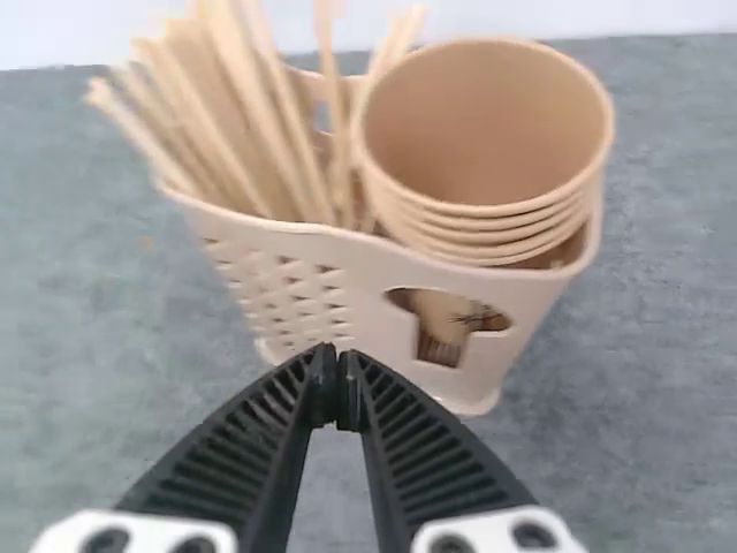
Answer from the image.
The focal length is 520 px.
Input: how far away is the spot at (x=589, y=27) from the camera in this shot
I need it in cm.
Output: ~41.6 cm
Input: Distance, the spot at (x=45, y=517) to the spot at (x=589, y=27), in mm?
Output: ~495 mm
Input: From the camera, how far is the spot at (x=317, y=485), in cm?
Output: ~27.0 cm
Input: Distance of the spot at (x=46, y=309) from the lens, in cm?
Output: ~33.8 cm
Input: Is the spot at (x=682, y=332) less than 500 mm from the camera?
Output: Yes
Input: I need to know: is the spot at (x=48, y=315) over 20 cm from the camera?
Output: Yes
